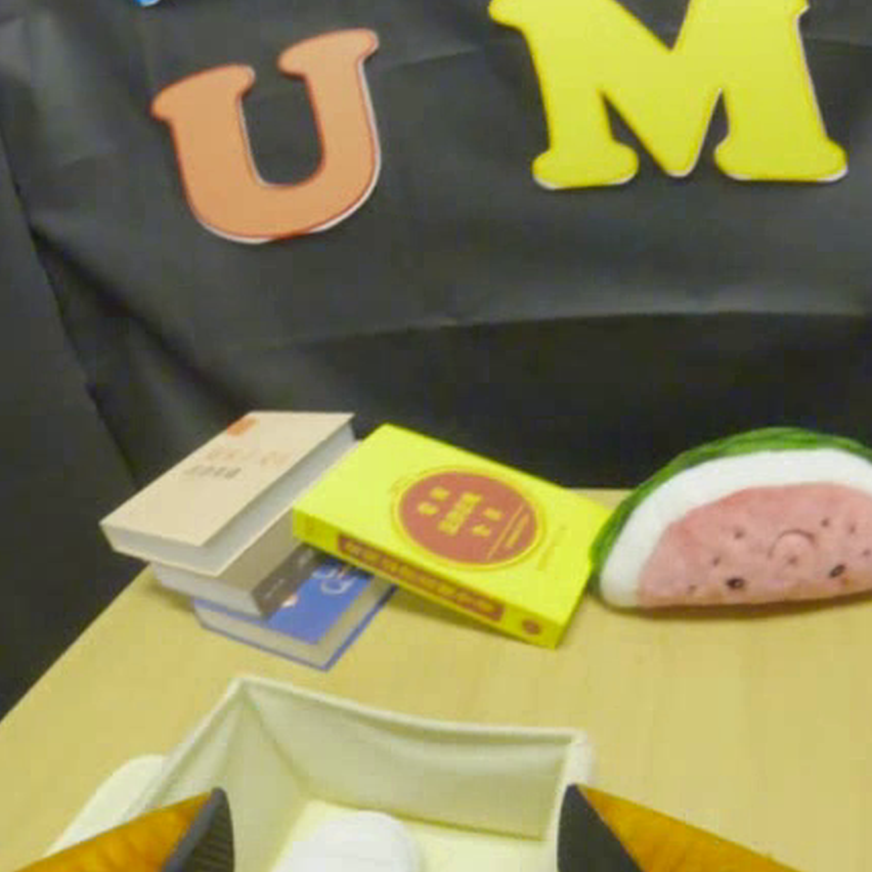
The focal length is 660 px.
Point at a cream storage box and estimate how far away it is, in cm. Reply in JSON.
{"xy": [394, 756], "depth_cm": 31.7}
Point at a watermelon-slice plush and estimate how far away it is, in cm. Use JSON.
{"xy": [764, 525], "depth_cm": 45.8}
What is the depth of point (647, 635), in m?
0.512
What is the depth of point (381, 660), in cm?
55.1
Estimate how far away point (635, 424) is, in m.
0.753
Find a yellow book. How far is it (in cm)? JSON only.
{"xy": [455, 533], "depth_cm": 56.0}
